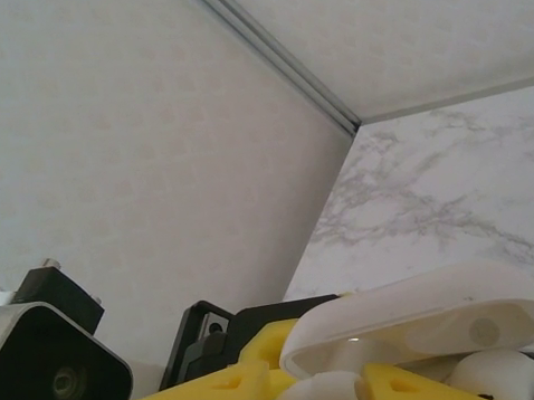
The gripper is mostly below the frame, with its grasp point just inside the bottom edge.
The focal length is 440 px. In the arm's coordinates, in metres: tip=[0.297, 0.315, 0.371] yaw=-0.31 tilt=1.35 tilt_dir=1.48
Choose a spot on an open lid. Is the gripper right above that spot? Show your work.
Open lid: at (426, 317)
Where the gripper would land: (315, 382)
Offset right in the image ≈ 0.025 m
Offset up in the image ≈ 0.007 m
Image right, in the arm's axes = (cos(yaw), sin(yaw)) = (cos(-0.31), sin(-0.31)) = (0.952, -0.305)
Image up, in the arm's axes = (-sin(yaw), cos(yaw)) = (0.305, 0.952)
Move = offset right · image right + offset up · image up = 0.025 · (0.952, -0.305) + 0.007 · (0.305, 0.952) = (0.026, -0.001) m
New position = tip + move = (0.297, 0.315) + (0.026, -0.001) = (0.323, 0.314) m
Length of the move = √(0.026² + (-0.001)²) = 0.026 m
Lined up (within 0.02 m)? 0.026 ≥ 0.02, so no
